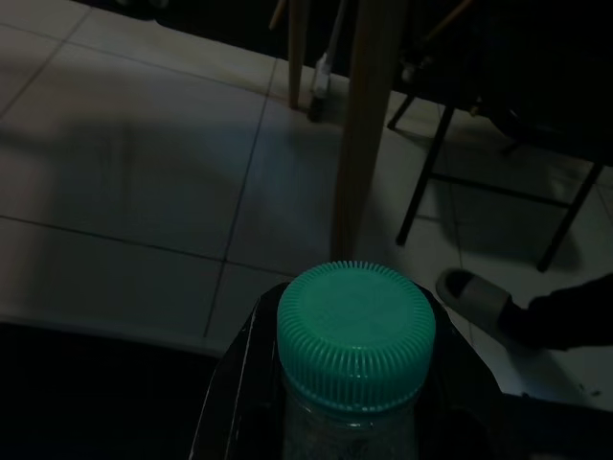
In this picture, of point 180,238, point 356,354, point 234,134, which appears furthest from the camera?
point 234,134

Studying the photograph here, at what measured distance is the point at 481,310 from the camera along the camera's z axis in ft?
2.703

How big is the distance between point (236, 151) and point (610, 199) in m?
1.196

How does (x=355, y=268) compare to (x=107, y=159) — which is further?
(x=107, y=159)

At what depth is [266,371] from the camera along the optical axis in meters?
0.068

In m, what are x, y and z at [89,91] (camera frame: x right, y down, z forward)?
(-0.528, -0.322, 0.955)

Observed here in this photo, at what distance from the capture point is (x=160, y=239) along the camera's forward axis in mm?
794

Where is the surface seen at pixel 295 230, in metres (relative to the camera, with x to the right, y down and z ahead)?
(-0.021, 0.017, 0.875)

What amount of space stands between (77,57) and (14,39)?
14.5 centimetres

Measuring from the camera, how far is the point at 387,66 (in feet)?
1.207

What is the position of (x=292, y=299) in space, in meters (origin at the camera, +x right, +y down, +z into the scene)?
(-0.002, 0.014, 0.071)

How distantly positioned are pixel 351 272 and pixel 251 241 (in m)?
0.769

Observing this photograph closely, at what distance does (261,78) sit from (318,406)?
46.93 inches

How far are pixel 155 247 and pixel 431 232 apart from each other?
64.3 centimetres

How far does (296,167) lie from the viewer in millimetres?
982

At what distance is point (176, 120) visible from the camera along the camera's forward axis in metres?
0.971

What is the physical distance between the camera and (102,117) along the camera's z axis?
92.1 centimetres

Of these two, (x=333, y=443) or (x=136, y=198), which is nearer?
(x=333, y=443)

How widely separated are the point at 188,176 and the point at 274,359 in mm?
867

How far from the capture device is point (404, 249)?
0.914 m

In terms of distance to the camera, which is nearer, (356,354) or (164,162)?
(356,354)

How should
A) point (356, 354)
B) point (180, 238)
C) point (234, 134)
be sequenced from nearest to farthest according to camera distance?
point (356, 354)
point (180, 238)
point (234, 134)

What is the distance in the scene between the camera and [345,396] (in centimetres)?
6.1
